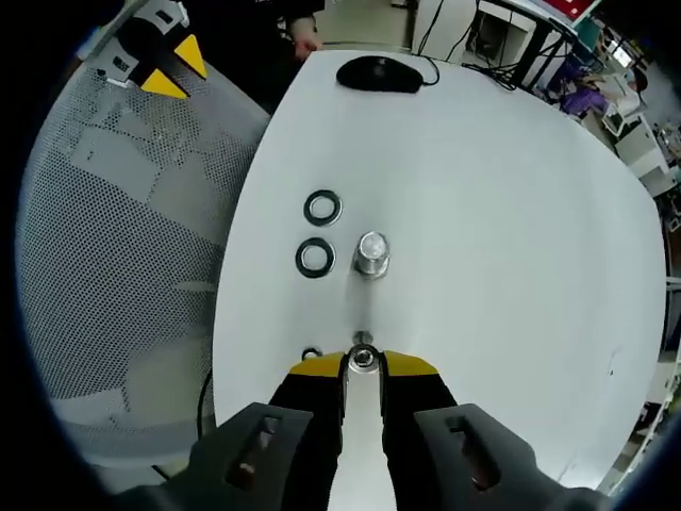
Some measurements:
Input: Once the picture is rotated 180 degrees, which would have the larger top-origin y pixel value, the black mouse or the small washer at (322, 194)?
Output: The black mouse
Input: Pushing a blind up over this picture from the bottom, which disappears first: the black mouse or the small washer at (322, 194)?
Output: The small washer
